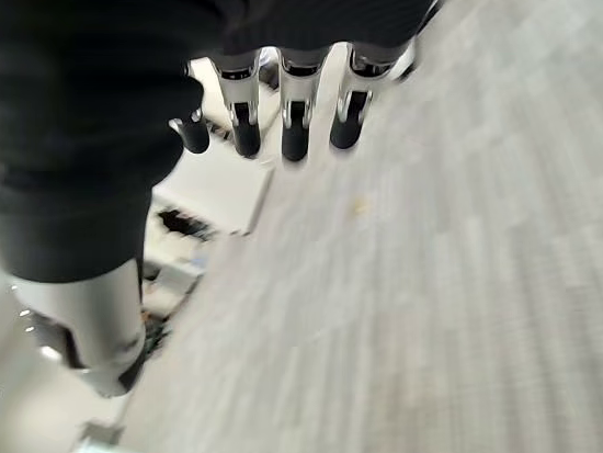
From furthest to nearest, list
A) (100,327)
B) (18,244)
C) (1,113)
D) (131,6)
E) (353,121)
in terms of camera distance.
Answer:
(353,121) → (100,327) → (18,244) → (1,113) → (131,6)

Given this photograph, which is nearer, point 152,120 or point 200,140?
point 152,120

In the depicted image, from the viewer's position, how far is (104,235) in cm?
11.2

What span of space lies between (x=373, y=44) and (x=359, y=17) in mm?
10

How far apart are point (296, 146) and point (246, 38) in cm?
13.4

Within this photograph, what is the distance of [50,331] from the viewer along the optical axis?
13.2 centimetres

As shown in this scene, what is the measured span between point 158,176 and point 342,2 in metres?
0.070

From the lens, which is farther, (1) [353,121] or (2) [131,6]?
(1) [353,121]

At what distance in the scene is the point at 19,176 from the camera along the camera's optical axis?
0.277 ft

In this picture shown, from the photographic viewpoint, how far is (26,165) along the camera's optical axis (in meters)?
0.083

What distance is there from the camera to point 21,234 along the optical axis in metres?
0.098

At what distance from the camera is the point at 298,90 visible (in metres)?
0.176

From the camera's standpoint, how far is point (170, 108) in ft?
0.234

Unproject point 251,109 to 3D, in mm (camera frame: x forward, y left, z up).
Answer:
(186, 27, 63)

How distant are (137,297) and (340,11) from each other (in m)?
0.135

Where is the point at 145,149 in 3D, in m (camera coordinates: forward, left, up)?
(0.099, 0.046, 0.023)

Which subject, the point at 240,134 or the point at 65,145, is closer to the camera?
the point at 65,145

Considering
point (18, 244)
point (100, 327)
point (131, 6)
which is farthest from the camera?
point (100, 327)

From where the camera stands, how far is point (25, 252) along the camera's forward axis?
0.341ft

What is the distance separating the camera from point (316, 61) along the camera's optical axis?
0.117 m

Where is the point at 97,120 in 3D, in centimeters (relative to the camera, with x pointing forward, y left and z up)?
(7.4, 4.5, 2.4)

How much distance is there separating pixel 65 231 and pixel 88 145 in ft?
0.114

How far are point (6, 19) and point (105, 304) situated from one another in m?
0.112
